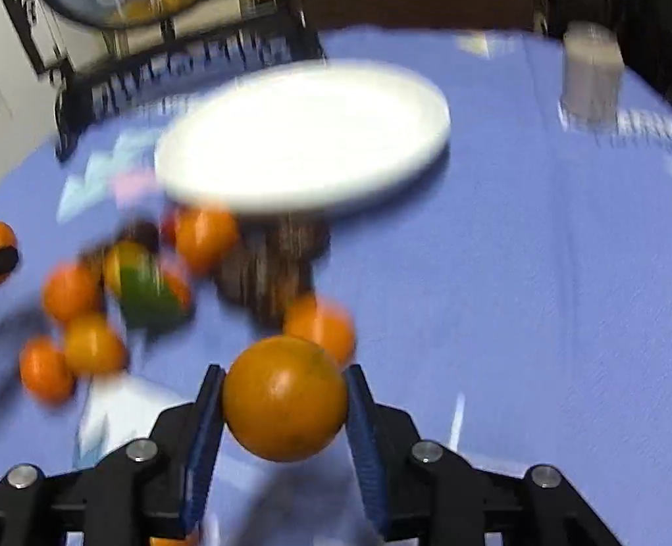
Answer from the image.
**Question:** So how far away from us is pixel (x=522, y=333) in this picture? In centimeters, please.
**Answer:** 20.3 cm or so.

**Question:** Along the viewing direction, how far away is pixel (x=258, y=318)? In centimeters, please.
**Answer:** Its depth is about 21.2 cm.

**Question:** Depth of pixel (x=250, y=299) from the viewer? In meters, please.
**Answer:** About 0.212 m.

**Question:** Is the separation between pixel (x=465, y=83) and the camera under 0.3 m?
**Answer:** No

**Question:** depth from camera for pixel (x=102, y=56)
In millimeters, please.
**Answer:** It's about 1253 mm away.

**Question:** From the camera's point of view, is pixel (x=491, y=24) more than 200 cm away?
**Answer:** No

